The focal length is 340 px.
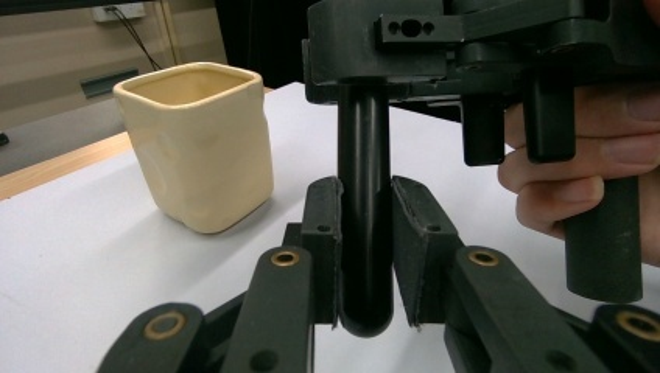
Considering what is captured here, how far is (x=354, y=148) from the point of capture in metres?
0.092

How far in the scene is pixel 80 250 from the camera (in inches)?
9.95

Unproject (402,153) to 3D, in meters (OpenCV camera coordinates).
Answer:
(0.080, -0.037, 0.375)

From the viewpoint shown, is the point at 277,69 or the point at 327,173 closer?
the point at 327,173

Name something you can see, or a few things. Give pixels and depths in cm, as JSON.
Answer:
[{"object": "brush", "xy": [366, 233], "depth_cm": 8.9}]

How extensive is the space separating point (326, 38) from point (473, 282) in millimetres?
63

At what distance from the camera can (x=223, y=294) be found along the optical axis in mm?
222

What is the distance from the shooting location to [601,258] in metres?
0.125

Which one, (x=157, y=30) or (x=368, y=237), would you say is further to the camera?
(x=157, y=30)

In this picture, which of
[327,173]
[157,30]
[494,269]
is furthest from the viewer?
[157,30]

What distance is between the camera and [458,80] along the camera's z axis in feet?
0.463

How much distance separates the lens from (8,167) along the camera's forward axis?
1485 mm

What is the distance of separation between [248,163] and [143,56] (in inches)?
53.79

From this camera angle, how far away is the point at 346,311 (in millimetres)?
88

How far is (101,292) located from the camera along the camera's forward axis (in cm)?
22.2

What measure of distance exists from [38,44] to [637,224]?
1486mm

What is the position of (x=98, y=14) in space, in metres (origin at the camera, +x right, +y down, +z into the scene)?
(-0.795, -0.591, 1.149)

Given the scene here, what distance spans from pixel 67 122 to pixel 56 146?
305 millimetres
